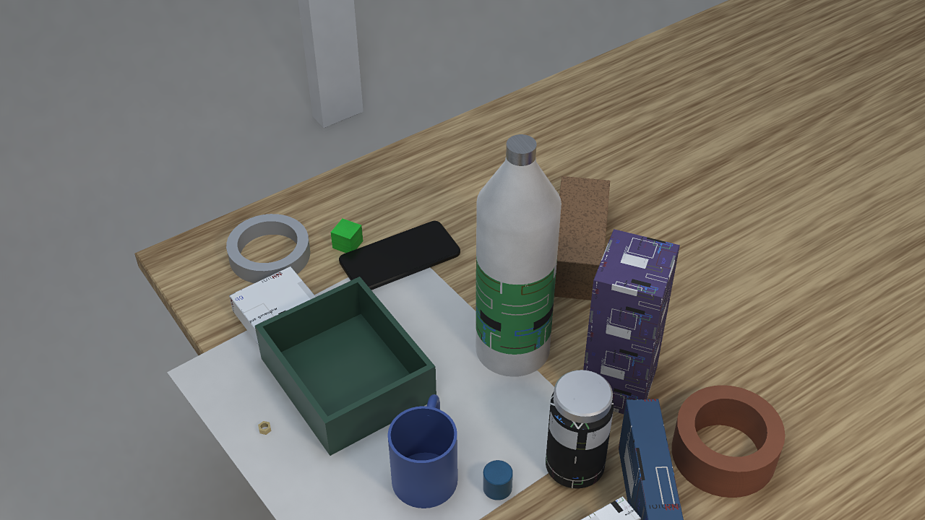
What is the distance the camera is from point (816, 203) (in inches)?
59.58

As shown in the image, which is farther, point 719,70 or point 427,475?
point 719,70

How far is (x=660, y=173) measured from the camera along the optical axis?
61.30 inches

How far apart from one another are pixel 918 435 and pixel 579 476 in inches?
15.34

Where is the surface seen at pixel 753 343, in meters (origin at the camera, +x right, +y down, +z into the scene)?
(0.346, 0.099, 1.341)

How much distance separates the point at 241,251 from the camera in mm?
1451

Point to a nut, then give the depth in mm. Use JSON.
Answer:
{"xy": [264, 425], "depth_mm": 1254}

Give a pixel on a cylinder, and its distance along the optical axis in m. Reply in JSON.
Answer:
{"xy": [497, 479], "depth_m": 1.170}

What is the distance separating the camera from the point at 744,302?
1387 millimetres

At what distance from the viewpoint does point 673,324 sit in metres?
1.362

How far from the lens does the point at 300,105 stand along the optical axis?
2729 mm

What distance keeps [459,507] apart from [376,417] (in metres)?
0.137

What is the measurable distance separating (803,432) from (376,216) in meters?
0.606

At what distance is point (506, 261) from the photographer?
1.173 meters

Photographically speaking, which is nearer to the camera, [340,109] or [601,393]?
[601,393]

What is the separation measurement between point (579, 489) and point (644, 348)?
16.6 centimetres

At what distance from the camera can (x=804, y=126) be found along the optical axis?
1.628m

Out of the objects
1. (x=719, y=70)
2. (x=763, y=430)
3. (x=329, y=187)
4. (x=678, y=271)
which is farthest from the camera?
(x=719, y=70)

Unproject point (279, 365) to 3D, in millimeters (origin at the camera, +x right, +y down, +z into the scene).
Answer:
(-204, 117, 1259)
